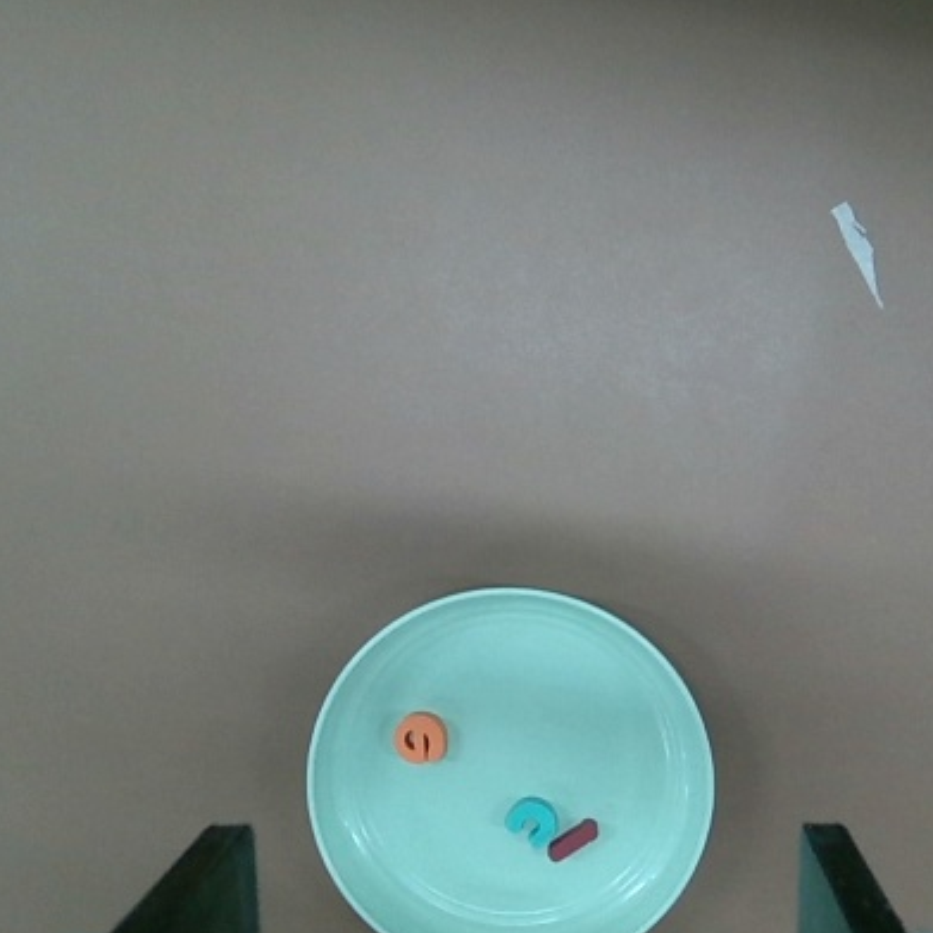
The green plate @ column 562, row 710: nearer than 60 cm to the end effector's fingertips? Yes
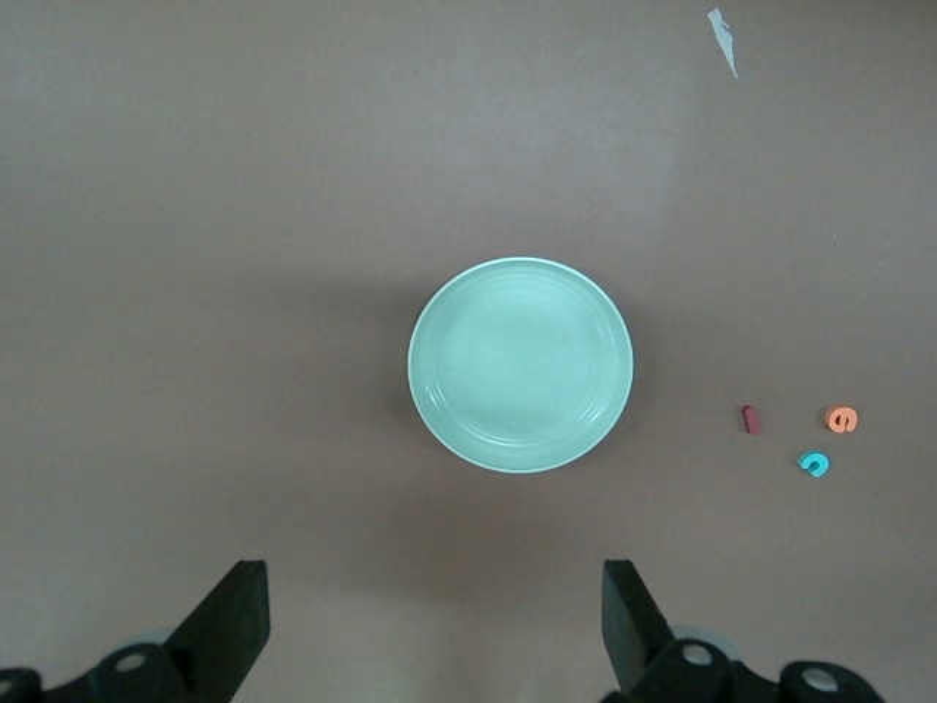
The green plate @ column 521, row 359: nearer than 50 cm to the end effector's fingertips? Yes
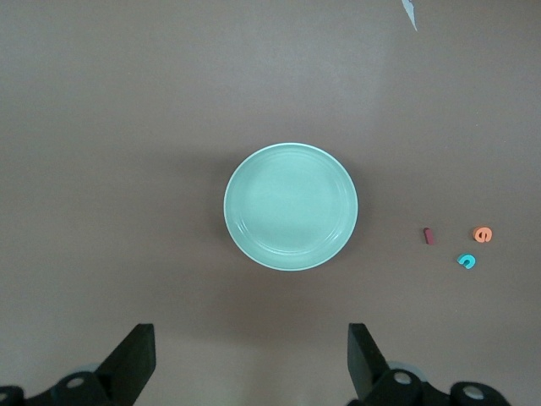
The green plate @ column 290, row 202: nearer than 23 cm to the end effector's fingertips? No
